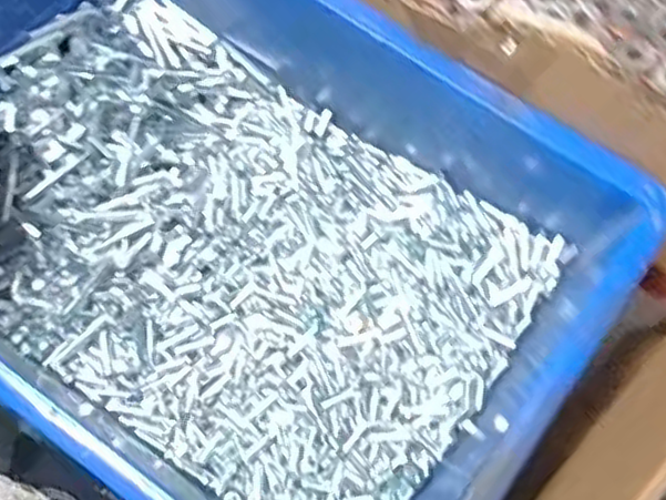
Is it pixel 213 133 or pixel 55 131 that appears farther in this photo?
pixel 213 133

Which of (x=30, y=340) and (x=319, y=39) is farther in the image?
(x=319, y=39)

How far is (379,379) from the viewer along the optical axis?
0.494m

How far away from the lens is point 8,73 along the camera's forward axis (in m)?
0.477

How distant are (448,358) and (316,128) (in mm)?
188

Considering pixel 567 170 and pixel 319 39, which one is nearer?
pixel 567 170

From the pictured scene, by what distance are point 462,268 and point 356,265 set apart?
0.232ft

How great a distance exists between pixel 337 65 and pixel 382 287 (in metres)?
0.166

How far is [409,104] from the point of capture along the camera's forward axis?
538 millimetres

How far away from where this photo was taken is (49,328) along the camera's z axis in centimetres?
48.3

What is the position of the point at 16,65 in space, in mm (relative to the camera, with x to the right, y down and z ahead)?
(-201, -116, 478)

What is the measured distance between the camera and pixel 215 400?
49.9cm

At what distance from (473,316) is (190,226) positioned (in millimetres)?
198

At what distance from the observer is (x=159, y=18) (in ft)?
1.836

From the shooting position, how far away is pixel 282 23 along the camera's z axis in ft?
1.838

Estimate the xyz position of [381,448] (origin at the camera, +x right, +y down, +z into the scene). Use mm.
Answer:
(29, 122, 474)

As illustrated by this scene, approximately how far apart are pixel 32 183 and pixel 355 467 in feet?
0.879

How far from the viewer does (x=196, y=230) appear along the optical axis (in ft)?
1.710

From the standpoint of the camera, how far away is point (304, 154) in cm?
54.4

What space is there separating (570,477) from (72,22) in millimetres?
466

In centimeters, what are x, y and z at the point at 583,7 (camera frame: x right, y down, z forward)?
(14.1, -13.8, 44.6)
